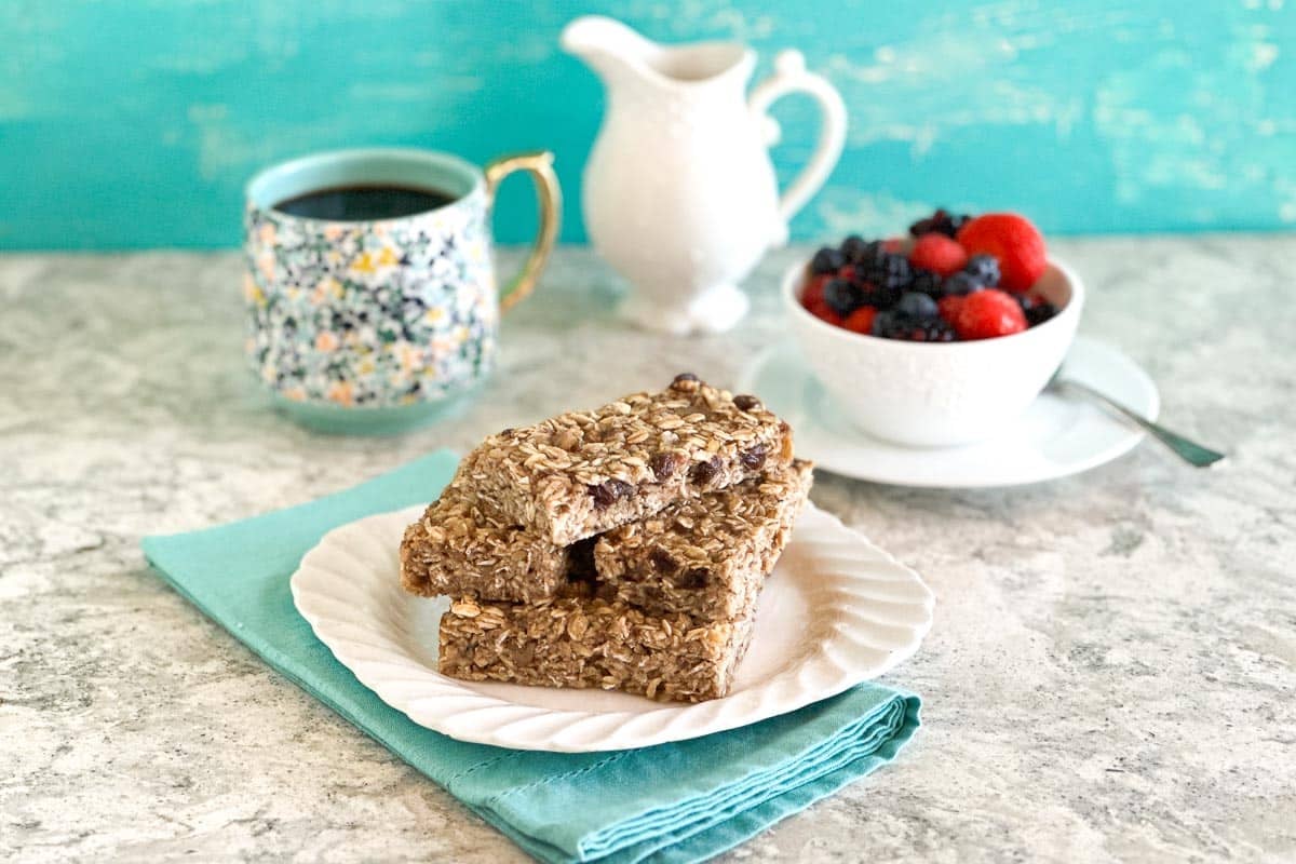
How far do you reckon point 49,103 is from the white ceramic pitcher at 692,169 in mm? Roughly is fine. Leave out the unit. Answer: 286
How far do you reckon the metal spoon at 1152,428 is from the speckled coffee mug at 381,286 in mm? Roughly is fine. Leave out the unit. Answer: 280
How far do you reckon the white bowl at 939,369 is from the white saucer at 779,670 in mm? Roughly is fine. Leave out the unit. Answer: 145
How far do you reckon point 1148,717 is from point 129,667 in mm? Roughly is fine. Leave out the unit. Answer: 313
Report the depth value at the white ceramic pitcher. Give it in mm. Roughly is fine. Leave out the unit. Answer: 877
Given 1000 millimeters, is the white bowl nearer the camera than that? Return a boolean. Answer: True
